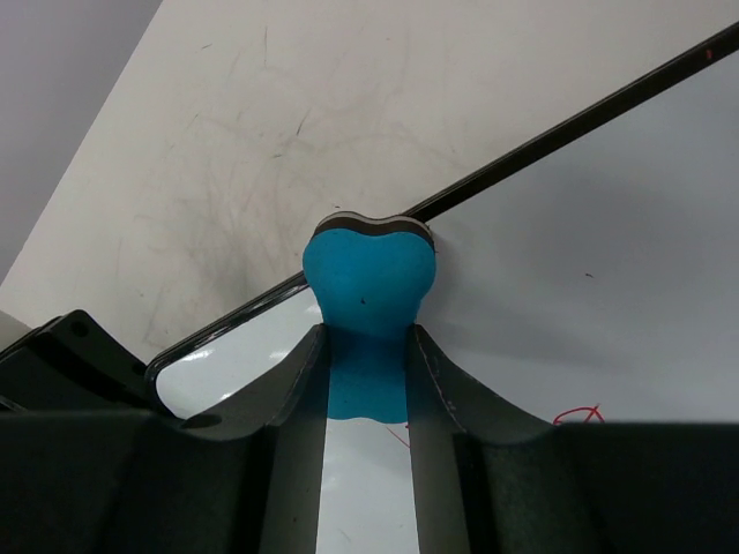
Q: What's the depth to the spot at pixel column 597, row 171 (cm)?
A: It's 12.7 cm away.
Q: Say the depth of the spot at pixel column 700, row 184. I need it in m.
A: 0.125 m from the camera.
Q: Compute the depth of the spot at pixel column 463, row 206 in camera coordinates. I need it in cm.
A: Roughly 13.7 cm from the viewpoint.
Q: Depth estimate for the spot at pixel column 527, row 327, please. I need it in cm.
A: 15.5 cm, roughly.
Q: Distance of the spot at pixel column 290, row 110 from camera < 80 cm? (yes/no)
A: yes
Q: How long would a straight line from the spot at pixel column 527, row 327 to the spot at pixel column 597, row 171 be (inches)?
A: It's about 2.2 in.
